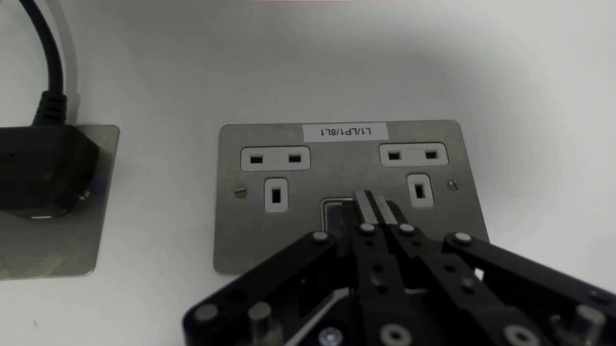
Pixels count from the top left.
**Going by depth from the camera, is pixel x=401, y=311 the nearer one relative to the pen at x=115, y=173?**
I can't spot any pen.

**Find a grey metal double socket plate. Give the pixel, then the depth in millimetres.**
x=347, y=166, 191 millimeters

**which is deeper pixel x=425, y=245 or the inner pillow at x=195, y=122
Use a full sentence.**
I can't see the inner pillow here.

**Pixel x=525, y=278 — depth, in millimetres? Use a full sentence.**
Pixel x=525, y=278 lies at roughly 99 millimeters from the camera.

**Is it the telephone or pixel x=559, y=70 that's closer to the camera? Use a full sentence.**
No telephone in view, so I can't say.

